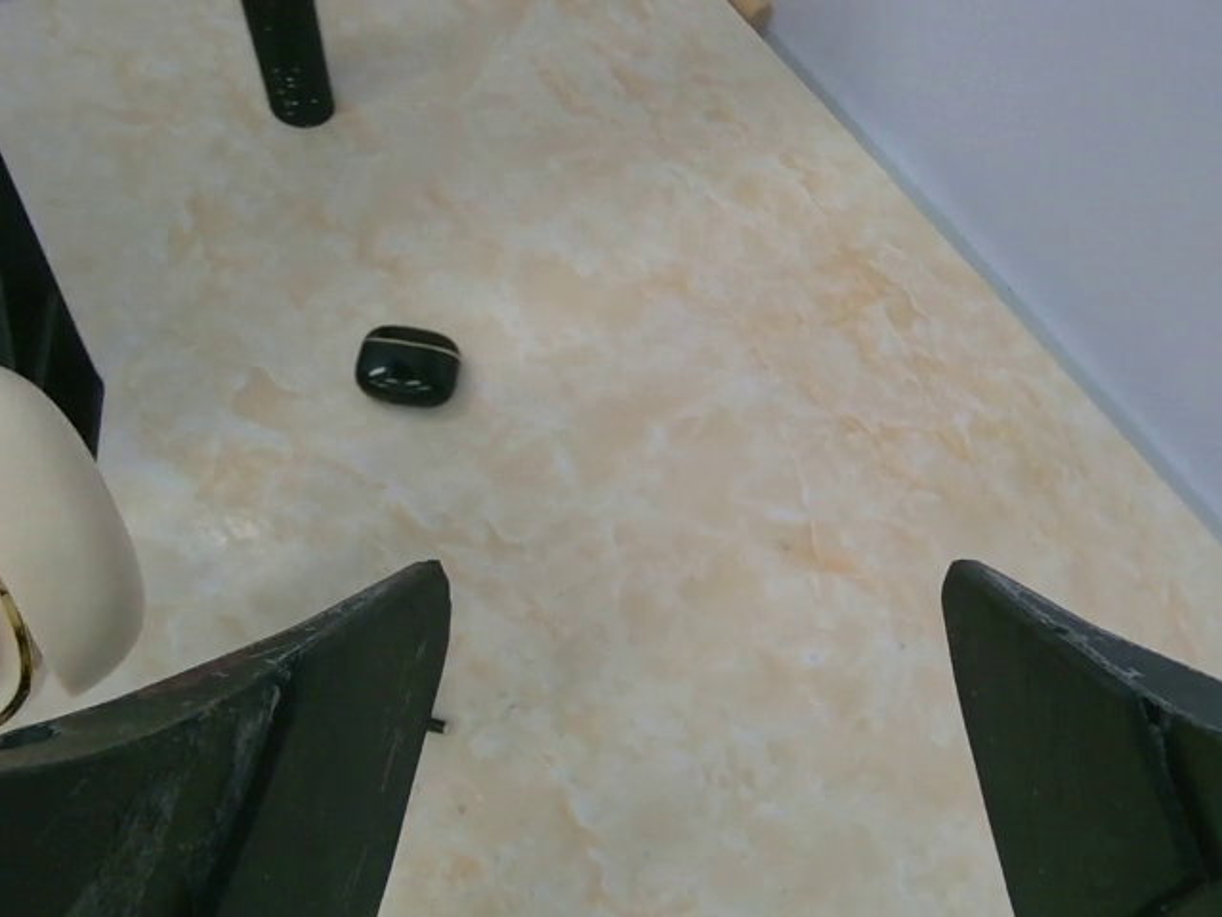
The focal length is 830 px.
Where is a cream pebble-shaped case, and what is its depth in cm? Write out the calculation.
Location: (23, 564)
Opposite edges: (25, 381), (25, 700)
Size in the image = 700 − 381 = 319 px
Physical size ≈ 4.7 cm
Depth = focal length × physical size ÷ size in the image = 830 × 4.7 ÷ 319 = 12.2 cm
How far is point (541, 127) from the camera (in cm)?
56.7
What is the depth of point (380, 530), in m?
0.42
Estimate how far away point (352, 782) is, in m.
0.11
